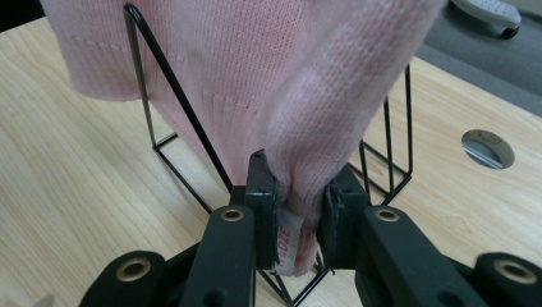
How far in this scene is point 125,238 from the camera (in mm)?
223

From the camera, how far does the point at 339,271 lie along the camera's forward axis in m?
0.212

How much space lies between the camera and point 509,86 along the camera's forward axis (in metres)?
1.181

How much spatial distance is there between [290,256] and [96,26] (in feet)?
0.409

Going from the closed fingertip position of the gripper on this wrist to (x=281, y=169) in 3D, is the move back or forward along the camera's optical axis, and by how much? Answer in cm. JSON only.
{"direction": "back", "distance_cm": 2.9}

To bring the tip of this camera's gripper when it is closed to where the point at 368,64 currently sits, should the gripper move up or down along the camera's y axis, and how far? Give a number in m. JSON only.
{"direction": "up", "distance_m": 0.026}

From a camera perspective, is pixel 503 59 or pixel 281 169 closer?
pixel 281 169

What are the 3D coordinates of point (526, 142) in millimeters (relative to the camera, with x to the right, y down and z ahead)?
(266, -11, 287)

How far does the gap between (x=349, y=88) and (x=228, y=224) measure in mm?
43

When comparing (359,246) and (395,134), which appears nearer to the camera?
(359,246)

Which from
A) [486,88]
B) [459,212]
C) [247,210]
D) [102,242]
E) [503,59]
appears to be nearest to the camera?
[247,210]

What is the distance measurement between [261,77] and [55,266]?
22.4cm

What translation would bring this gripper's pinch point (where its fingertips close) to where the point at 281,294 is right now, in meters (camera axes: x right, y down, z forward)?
(-0.001, 0.097, 0.090)

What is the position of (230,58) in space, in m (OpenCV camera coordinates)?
(-0.015, -0.035, 0.104)

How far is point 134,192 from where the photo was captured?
9.67 inches

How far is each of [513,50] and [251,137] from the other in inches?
68.42

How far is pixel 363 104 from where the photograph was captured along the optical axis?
0.069 metres

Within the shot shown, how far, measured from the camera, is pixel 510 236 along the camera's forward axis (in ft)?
0.758

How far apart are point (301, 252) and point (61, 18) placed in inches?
5.19

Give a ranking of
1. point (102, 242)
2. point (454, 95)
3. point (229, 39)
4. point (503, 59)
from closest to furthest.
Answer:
1. point (229, 39)
2. point (102, 242)
3. point (454, 95)
4. point (503, 59)

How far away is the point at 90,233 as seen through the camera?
0.737ft

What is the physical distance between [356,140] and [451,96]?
12.37 inches

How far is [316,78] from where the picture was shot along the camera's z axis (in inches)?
2.65

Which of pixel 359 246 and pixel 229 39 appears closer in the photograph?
pixel 359 246

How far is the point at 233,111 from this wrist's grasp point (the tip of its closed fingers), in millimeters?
38

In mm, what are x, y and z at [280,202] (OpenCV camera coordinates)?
(3, 16, 91)

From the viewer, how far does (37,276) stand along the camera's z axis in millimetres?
206
